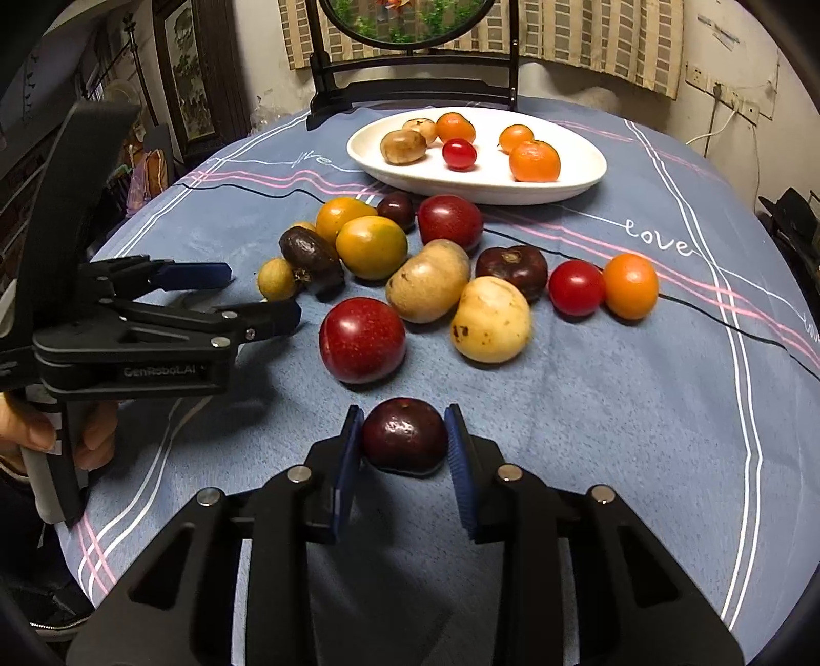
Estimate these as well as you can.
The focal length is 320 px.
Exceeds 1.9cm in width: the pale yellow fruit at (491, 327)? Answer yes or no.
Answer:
yes
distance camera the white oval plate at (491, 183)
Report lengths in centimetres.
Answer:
18.4cm from the camera.
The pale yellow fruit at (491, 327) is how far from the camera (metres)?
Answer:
It's 0.128m away.
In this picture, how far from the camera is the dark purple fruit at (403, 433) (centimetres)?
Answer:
The dark purple fruit at (403, 433) sits about 10.5cm away.
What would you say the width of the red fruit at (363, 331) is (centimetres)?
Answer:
About 3.6cm.
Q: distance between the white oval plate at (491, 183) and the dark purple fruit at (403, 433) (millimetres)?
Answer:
Estimated: 164mm.
